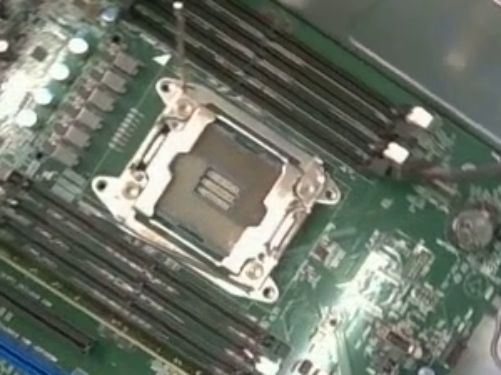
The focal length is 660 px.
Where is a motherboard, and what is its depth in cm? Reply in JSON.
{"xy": [137, 202], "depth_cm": 30.9}
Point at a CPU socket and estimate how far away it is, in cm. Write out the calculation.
Pixel: (216, 187)
Opposite edges: (143, 143), (293, 237)
Size in the image = √((293 - 143)² + (237 - 143)²) = 177 px
Physical size ≈ 8.4 cm
Distance from the camera = focal length × physical size / size in the image = 660 × 8.4 / 177 = 31.3 cm
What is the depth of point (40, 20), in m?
0.313
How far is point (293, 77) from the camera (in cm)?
31.6
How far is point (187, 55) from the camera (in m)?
0.314
